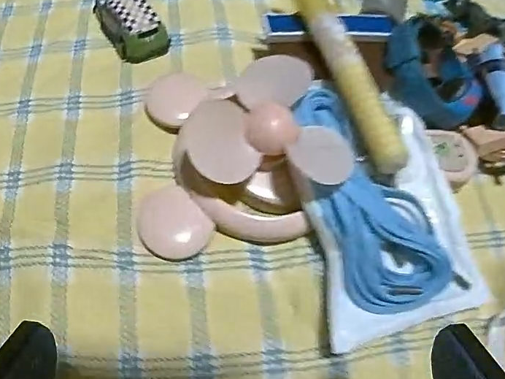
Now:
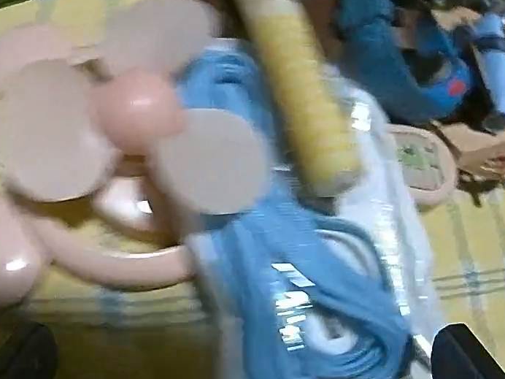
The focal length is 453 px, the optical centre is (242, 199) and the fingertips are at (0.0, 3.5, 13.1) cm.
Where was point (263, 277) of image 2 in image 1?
[353, 225]
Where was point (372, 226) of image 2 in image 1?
[419, 194]
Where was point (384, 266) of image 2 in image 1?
[429, 220]
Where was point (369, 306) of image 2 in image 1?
[421, 242]
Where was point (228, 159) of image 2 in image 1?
[329, 156]
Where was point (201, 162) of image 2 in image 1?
[313, 158]
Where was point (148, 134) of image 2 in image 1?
[281, 142]
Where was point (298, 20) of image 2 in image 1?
[362, 67]
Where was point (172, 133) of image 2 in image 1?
[294, 141]
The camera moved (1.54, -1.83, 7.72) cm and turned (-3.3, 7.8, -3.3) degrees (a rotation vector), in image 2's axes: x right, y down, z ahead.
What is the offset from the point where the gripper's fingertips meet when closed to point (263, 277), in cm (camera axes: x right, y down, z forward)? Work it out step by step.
Same point in image 1: (353, 225)
Lens distortion: small
Corrected for the turn = (353, 225) rotated by (3.3, -7.8, 3.3) degrees = (288, 203)
Shift in y = 203 - 277 = -74 px
Pixels from centre = 203 - 199 = 4 px
Depth = (focal length * move down - pixels from centre * move ahead) / shift = (453 * (-1.83) - 4 * 7.72) / (-74) = (-828.99 - 30.88) / (-74) = -859.87 / (-74) = 11.6 cm
Right of the camera = (x - centre x) * depth / focal length = (263 - 242) * 11.6 / 453 = 0.5 cm
Down from the camera = (y - centre y) * depth / focal length = (277 - 199) * 11.6 / 453 = 2.0 cm
From the fingertips = (right, down, depth) - fingertips = (0.5, 2.0, 11.6) - (0.0, 3.5, 13.1) = (0.5, -1.5, -1.5) cm
Would closing now pinch that exact spot? maybe
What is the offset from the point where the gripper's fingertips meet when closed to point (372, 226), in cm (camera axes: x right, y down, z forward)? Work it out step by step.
Same point in image 1: (419, 194)
Lens distortion: small
Corrected for the turn = (419, 194) rotated by (3.3, -7.8, 3.3) degrees = (352, 177)
Shift in y = 177 - 226 = -49 px
Pixels from centre = 177 - 199 = -22 px
Depth = (focal length * move down - pixels from centre * move ahead) / shift = (453 * (-1.83) - (-22) * 7.72) / (-49) = (-828.99 - (-169.84)) / (-49) = -659.15 / (-49) = 13.5 cm
Right of the camera: about 4.0 cm
Down from the camera: about 0.8 cm
From the fingertips = (right, down, depth) - fingertips = (4.0, 0.8, 13.5) - (0.0, 3.5, 13.1) = (4.0, -2.7, 0.4) cm
Would closing now pinch that exact spot? no
